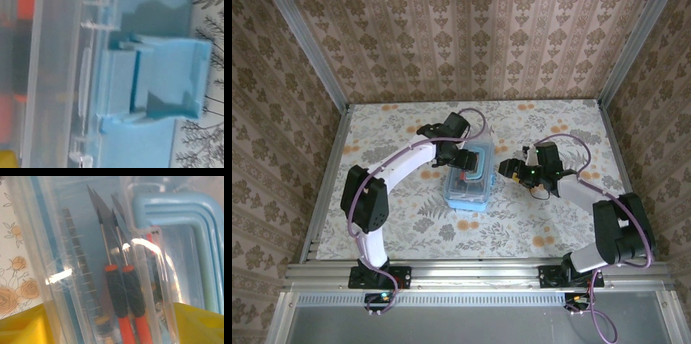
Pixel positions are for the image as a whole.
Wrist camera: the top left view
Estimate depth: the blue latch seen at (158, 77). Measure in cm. The depth is 16.0 cm.
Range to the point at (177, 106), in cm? Approximately 17.2 cm.
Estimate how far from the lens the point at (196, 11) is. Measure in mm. 179 mm from the camera.
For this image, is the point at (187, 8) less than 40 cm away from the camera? Yes
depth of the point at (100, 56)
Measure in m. 0.140 m or so.
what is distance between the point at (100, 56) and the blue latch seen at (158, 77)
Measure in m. I'd say 0.038 m.
